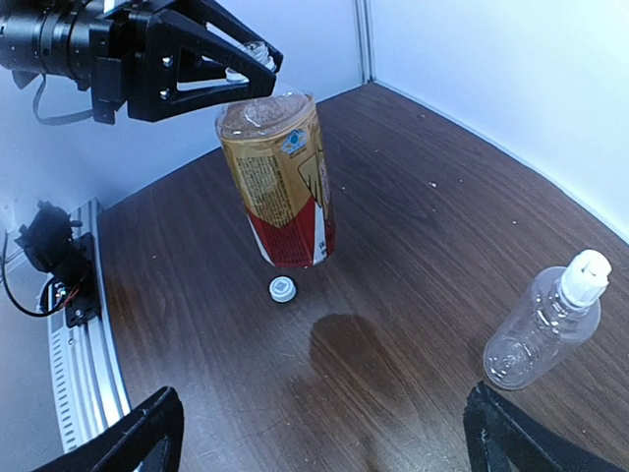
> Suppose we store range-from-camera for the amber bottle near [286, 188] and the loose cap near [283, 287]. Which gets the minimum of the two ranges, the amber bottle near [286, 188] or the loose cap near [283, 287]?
the amber bottle
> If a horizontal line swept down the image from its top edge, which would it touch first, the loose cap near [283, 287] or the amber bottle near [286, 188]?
the amber bottle
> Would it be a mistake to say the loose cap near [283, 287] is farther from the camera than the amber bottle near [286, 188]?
no
